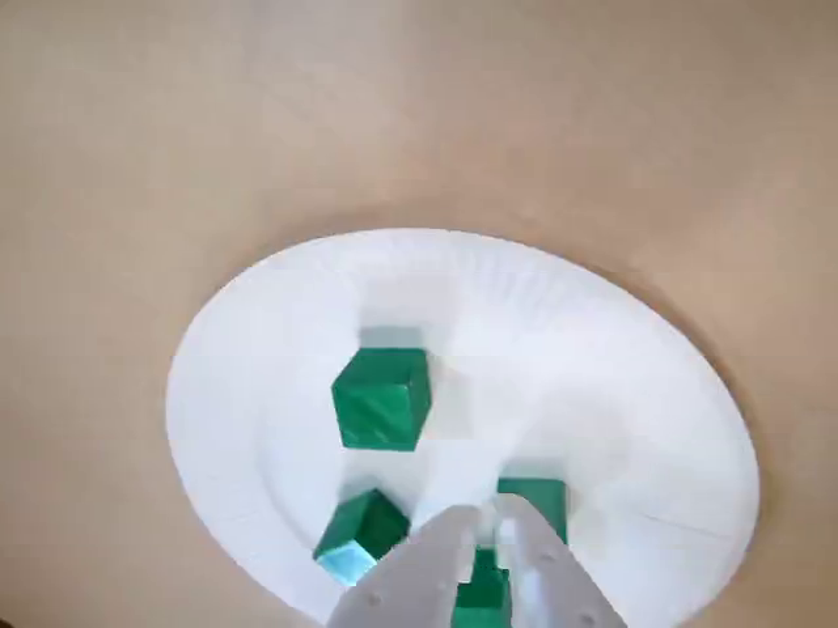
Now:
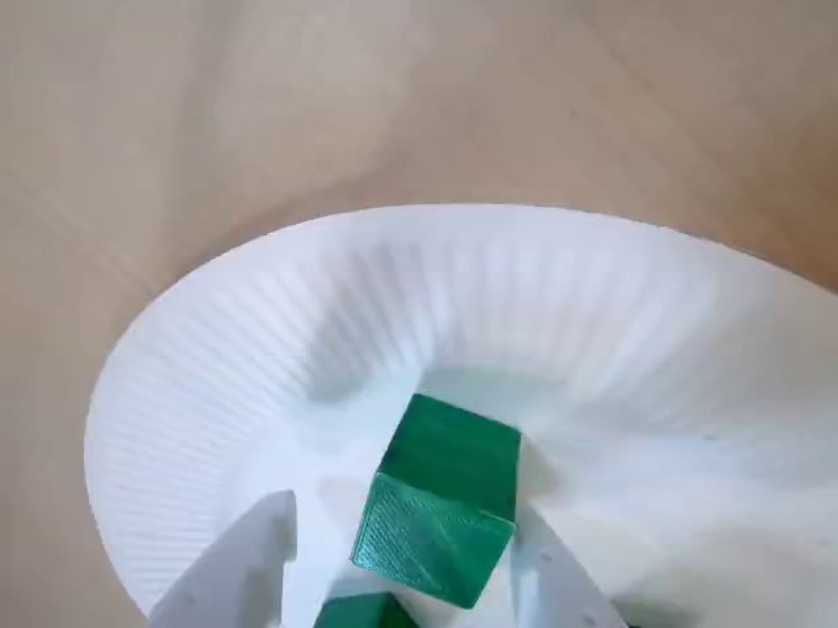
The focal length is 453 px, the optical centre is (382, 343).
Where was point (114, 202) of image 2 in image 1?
[134, 262]
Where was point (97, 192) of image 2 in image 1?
[124, 258]
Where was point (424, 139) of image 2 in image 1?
[296, 198]
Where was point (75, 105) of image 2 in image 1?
[102, 210]
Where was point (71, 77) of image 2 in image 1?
[97, 195]
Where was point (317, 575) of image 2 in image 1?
[310, 490]
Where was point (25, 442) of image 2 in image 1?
[102, 432]
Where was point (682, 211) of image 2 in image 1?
[441, 213]
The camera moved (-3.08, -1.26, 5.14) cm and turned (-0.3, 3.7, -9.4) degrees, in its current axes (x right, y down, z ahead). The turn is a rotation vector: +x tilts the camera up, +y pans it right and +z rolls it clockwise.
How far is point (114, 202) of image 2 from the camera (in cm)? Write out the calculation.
Match in image 1: (134, 262)
Lens distortion: small
Corrected for the turn = (134, 262) rotated by (0.3, -3.7, 9.4) degrees = (112, 213)
Parallax in y = 213 - 202 = 11 px
Pixels from centre = 213 - 343 = -130 px
Depth = (focal length · move down - pixels from centre · move ahead) / parallax = (453 · (-1.26) - (-130) · 5.14) / 11 = (-570.78 - (-668.2)) / 11 = 97.42 / 11 = 8.9 cm
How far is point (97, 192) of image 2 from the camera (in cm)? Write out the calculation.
Match in image 1: (124, 258)
Lens distortion: small
Corrected for the turn = (124, 258) rotated by (0.3, -3.7, 9.4) degrees = (102, 207)
Parallax in y = 207 - 192 = 15 px
Pixels from centre = 207 - 343 = -136 px
Depth = (focal length · move down - pixels from centre · move ahead) / parallax = (453 · (-1.26) - (-136) · 5.14) / 15 = (-570.78 - (-699.04)) / 15 = 128.26 / 15 = 8.6 cm
